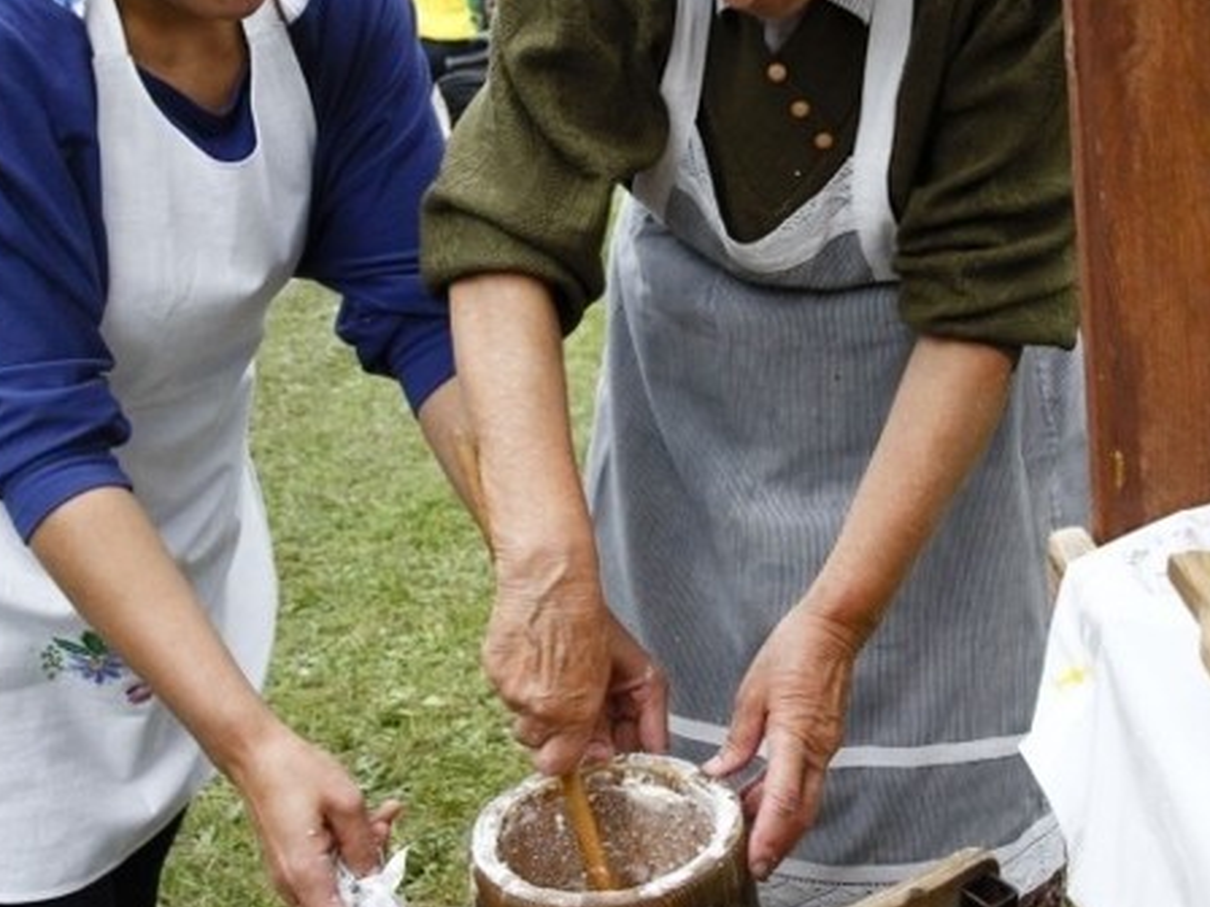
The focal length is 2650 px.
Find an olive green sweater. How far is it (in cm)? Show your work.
Pixel: (617, 101)
Edge pixels: (482, 95), (1065, 101)
Size in pixels = sqrt((1065 - 482)^2 + (101 - 95)^2) = 583 px
Physical size: about 44.9 cm
Distance = focal length * physical size / size in pixels = 2650 * 44.9 / 583 = 204.1 cm
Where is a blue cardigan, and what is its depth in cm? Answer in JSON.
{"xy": [44, 230], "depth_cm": 187.0}
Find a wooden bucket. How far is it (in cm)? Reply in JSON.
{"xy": [649, 865], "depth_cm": 188.7}
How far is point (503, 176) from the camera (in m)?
2.050
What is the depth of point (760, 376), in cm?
222.8
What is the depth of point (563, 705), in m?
1.943
